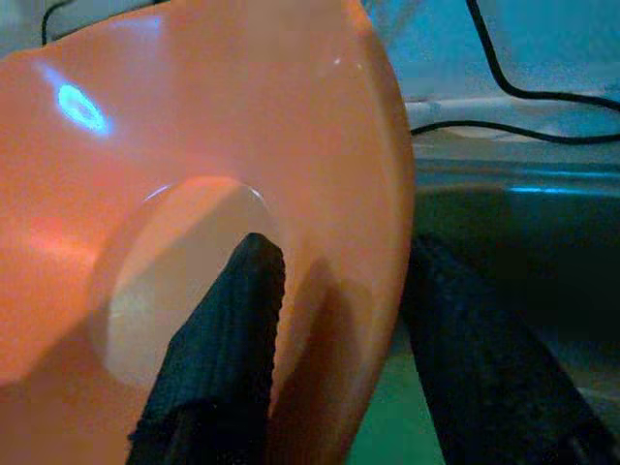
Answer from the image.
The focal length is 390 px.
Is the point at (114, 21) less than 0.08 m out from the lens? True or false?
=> False
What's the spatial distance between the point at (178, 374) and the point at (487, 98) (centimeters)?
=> 37.9 cm
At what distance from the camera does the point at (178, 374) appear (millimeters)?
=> 61 mm
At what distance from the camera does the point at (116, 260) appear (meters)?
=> 0.175 m
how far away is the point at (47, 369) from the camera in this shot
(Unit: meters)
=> 0.154 m
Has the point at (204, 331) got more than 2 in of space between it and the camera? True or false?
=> True
